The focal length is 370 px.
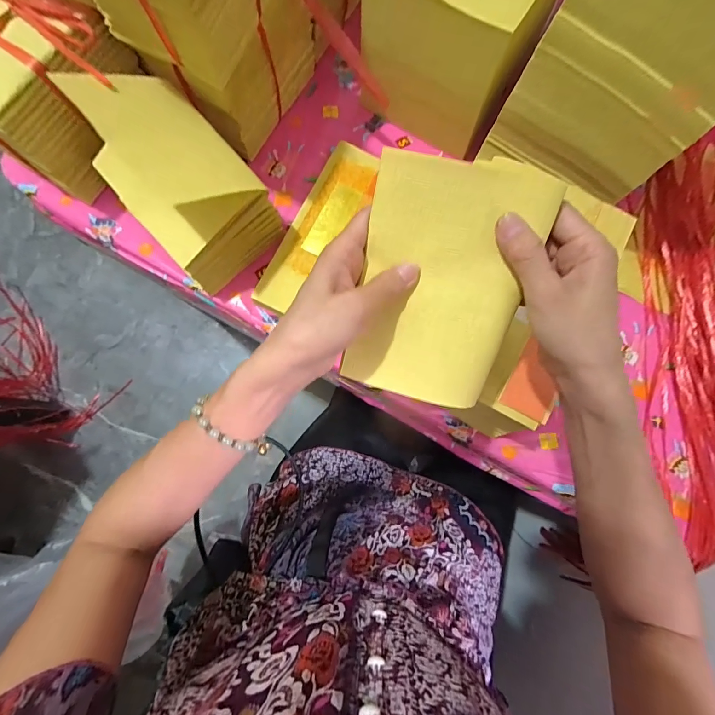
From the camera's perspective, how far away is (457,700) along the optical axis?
0.25 m

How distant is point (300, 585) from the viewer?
370 mm

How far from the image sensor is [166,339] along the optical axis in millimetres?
1193

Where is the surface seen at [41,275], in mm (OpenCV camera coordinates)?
(-1032, -268, 1207)

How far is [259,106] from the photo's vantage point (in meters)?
0.44

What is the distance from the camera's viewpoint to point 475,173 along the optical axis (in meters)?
0.23

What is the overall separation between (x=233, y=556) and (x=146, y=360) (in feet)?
2.87

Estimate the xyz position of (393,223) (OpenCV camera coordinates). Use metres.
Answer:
(0.025, -0.093, 0.257)

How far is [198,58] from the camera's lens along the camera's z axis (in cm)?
33.7

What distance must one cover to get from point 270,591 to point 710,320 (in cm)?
59.0

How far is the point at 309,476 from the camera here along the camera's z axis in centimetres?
55.1

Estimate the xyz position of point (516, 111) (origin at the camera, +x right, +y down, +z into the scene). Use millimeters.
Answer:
(169, -260, 390)

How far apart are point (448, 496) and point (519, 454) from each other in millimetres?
186

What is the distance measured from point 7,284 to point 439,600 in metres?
1.53

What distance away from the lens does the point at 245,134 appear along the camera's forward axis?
0.45 metres

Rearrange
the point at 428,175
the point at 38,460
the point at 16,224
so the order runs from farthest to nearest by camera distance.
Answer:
1. the point at 16,224
2. the point at 38,460
3. the point at 428,175

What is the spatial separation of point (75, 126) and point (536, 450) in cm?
61.2

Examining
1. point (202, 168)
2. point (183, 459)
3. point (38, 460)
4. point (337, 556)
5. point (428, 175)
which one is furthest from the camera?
point (38, 460)

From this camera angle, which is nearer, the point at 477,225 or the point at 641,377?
the point at 477,225

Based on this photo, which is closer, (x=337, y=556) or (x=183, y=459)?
(x=183, y=459)

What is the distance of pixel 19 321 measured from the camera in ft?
3.90

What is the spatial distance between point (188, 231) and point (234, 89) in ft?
0.52

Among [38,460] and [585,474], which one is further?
[38,460]
